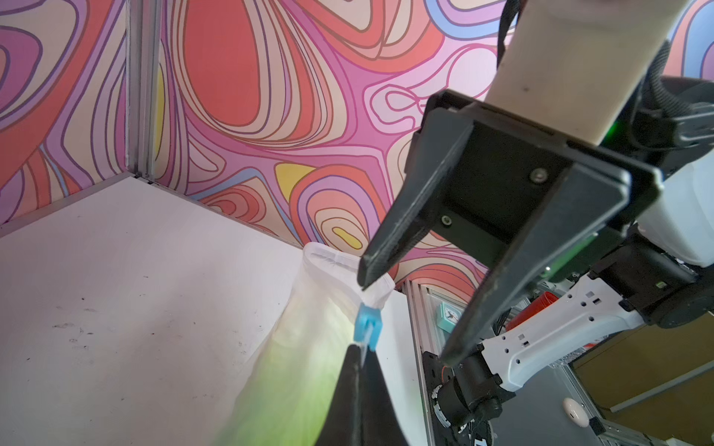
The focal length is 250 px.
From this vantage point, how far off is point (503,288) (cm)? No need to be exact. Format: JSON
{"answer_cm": 8}
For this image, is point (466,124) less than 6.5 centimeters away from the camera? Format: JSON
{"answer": false}
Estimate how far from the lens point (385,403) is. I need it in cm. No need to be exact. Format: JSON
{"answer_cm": 7}
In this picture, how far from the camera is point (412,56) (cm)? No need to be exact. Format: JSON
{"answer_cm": 47}
